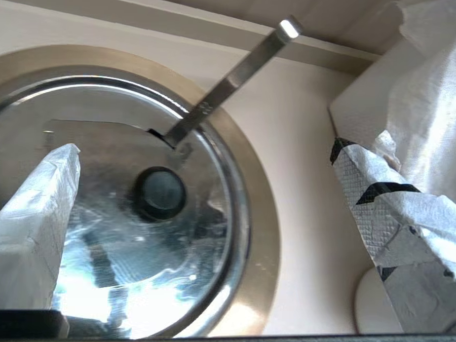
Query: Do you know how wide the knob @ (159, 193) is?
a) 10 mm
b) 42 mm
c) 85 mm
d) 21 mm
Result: b) 42 mm
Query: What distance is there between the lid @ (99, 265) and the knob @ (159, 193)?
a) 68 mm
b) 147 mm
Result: a) 68 mm
